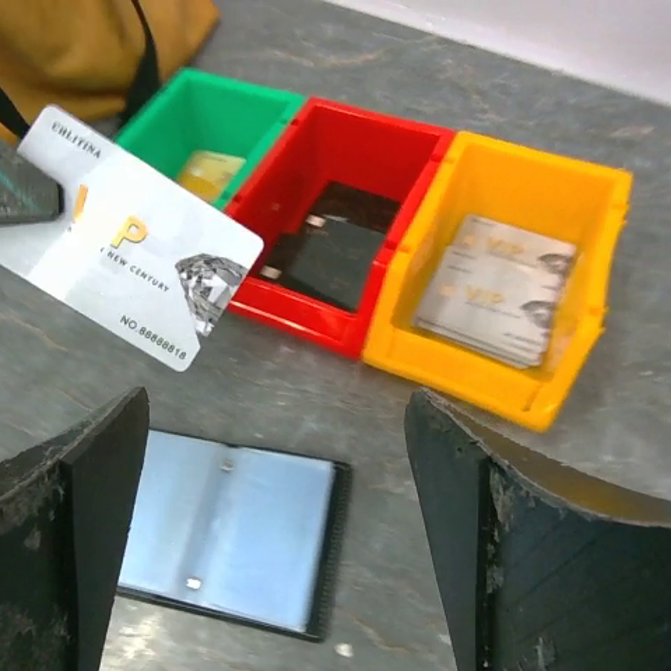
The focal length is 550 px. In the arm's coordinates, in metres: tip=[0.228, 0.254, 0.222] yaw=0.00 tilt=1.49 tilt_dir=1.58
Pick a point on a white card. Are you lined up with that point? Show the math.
White card: at (150, 262)
Spot straight below the gripper: (309, 566)
Gap right in the image ≈ -0.041 m
Gap up in the image ≈ 0.054 m
Image right, in the arm's axes = (cos(yaw), sin(yaw)) = (cos(0.00), sin(0.00)) = (1.000, 0.000)
Image up, in the arm's axes = (-sin(yaw), cos(yaw)) = (0.000, 1.000)
Move = gap right · image right + gap up · image up = -0.041 · (1.000, 0.000) + 0.054 · (0.000, 1.000) = (-0.041, 0.054) m
Goal = tip + move = (0.228, 0.254) + (-0.041, 0.054) = (0.187, 0.308) m
Length of the move = √((-0.041)² + 0.054²) = 0.068 m
Lined up (within 0.02 m)? 0.068 ≥ 0.02, so no
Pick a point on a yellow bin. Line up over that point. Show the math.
Yellow bin: at (566, 199)
Spot straight below the gripper: (309, 566)
Gap right in the image ≈ 0.195 m
Gap up in the image ≈ 0.226 m
Image right, in the arm's axes = (cos(yaw), sin(yaw)) = (cos(0.00), sin(0.00)) = (1.000, 0.000)
Image up, in the arm's axes = (-sin(yaw), cos(yaw)) = (0.000, 1.000)
Move = gap right · image right + gap up · image up = 0.195 · (1.000, 0.000) + 0.226 · (0.000, 1.000) = (0.195, 0.226) m
Goal = tip + move = (0.228, 0.254) + (0.195, 0.226) = (0.423, 0.480) m
Length of the move = √(0.195² + 0.226²) = 0.298 m
Already lined up (within 0.02 m)? 0.298 ≥ 0.02, so no
